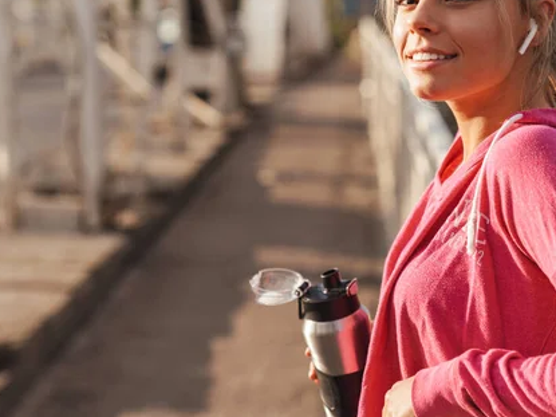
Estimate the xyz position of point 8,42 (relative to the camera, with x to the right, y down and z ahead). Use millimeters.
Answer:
(-1751, -1081, 6348)

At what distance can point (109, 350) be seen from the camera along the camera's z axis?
5193 mm

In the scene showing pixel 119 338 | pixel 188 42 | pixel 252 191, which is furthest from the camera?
pixel 188 42

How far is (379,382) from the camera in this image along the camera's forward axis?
1469 millimetres

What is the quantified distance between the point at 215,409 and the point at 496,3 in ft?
11.1

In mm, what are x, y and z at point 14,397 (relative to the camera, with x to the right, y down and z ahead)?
(-1181, 845, 4388)

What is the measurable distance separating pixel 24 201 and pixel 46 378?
2.55 metres

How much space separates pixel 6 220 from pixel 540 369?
6.13m

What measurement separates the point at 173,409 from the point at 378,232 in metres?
3.48

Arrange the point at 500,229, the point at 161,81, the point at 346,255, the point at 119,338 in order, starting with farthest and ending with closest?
the point at 161,81 > the point at 346,255 > the point at 119,338 > the point at 500,229

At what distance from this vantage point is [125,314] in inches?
229

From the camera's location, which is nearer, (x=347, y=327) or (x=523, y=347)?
(x=523, y=347)

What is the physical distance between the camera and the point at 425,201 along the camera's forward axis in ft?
4.92

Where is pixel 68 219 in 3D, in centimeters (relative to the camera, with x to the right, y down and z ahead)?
(-149, 8, 697)

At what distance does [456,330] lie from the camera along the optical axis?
4.32 feet

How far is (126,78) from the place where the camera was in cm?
860

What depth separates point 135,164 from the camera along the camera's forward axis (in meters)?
8.43

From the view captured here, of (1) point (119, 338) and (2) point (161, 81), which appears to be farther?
(2) point (161, 81)

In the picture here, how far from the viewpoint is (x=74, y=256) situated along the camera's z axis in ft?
20.6

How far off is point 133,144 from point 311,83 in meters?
13.5

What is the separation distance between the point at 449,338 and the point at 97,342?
4.20 metres

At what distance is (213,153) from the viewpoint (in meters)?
11.1

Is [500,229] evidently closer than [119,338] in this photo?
Yes
